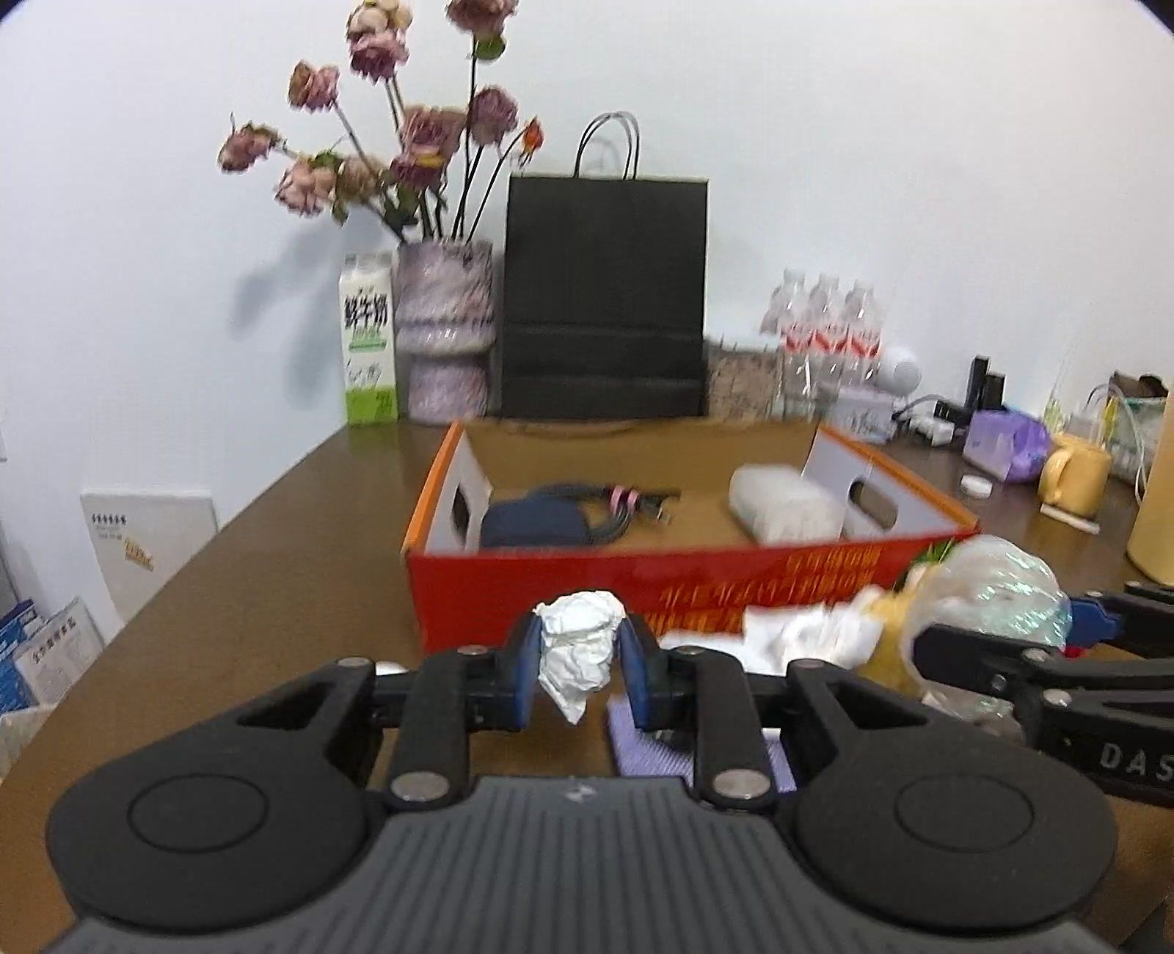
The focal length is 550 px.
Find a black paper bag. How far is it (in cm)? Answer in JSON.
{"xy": [604, 293], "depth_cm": 65.8}
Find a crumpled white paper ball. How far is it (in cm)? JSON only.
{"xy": [579, 647], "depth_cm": 13.2}
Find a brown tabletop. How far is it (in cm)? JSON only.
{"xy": [293, 528], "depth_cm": 41.8}
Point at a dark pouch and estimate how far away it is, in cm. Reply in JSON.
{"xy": [533, 522], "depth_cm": 35.6}
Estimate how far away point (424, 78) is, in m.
0.620
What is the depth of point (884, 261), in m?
0.739
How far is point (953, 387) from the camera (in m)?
0.820
